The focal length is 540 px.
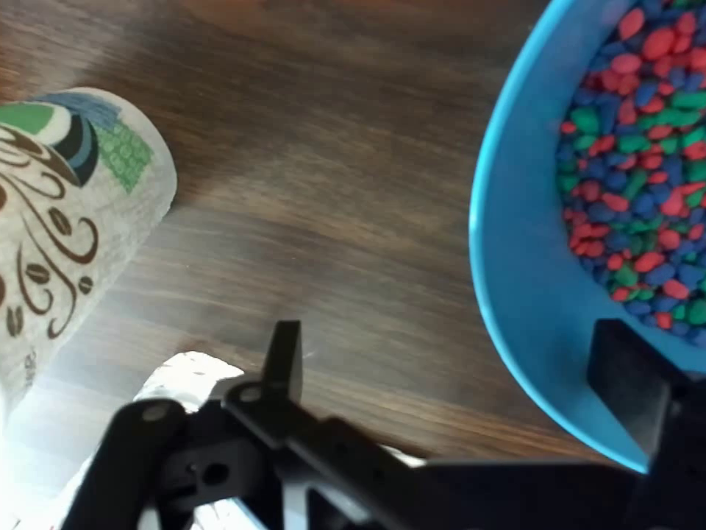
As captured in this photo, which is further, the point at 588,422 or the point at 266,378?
the point at 588,422

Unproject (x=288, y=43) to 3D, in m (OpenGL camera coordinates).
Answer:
(-0.021, 0.072, -0.176)

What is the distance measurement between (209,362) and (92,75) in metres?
0.133

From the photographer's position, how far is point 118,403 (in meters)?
0.297

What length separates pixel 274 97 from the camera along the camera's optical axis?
187mm

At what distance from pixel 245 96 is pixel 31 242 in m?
0.088

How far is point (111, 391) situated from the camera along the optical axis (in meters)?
0.293

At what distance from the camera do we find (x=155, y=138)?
0.648ft

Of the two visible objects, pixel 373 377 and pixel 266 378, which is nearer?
pixel 266 378

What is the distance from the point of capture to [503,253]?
14.1cm

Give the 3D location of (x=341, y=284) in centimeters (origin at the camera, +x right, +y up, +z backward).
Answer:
(-0.5, -0.8, -22.4)

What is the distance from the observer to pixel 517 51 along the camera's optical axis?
0.165 m

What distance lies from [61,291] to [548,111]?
137mm

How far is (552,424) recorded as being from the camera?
242 millimetres

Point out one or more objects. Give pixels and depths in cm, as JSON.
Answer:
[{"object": "table", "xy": [314, 185], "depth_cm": 20.2}, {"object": "blue bowl", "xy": [523, 266], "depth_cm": 15.3}]

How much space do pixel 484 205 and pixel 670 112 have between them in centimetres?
6.9

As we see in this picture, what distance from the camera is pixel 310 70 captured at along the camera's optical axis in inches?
7.07

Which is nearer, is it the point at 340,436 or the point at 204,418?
the point at 340,436
